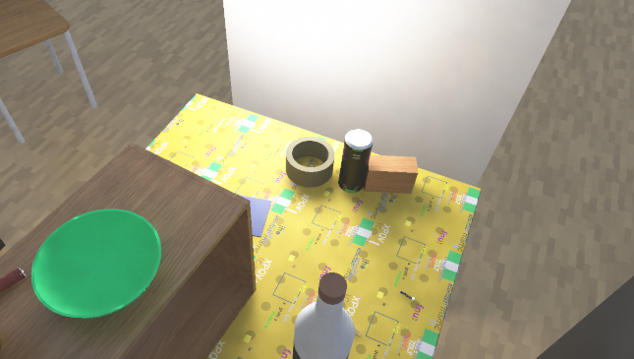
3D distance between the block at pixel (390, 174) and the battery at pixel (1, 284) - 27 inches
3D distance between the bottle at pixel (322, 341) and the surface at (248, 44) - 34 inches
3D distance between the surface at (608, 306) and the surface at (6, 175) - 89 inches
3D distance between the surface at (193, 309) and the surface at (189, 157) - 14 inches
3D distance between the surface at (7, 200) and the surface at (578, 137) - 104 inches
